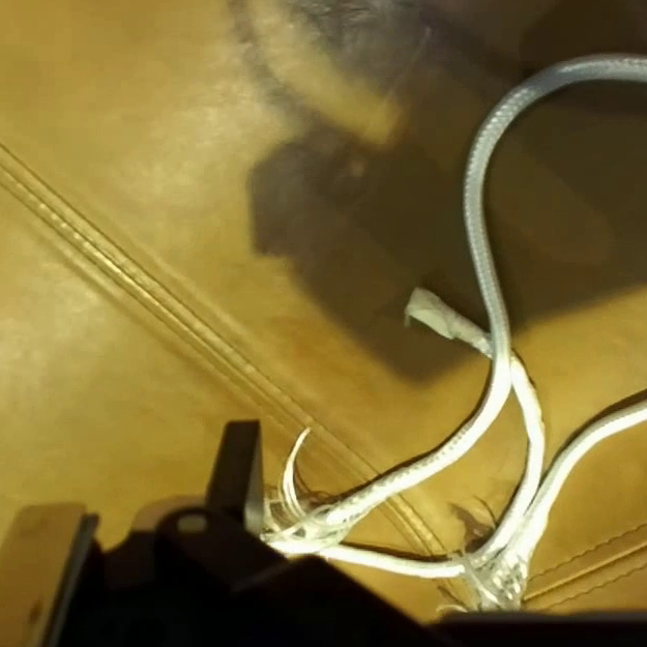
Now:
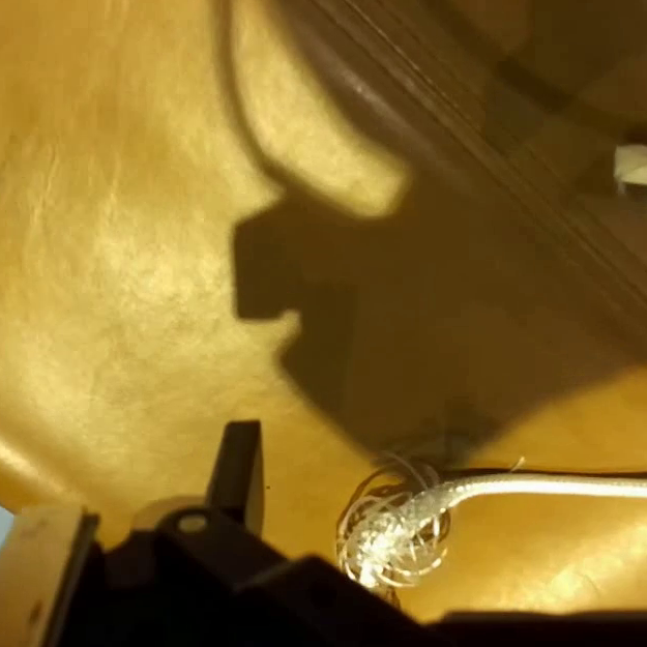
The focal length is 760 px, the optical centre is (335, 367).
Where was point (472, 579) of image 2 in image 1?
hidden
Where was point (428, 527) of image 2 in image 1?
hidden
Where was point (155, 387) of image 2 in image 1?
out of view
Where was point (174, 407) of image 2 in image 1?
out of view
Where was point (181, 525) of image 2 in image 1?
on the gripper
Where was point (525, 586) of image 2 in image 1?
hidden
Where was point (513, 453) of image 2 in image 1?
hidden
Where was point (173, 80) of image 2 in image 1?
out of view
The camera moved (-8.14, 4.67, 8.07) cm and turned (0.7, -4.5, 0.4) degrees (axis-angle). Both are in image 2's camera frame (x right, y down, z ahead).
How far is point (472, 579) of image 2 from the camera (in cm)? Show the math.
Same point in image 1: hidden, so can't triangulate
Depth by eye: about 26.5 cm
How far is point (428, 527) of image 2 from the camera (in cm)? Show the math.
Same point in image 1: hidden, so can't triangulate
Depth by eye: about 26.2 cm
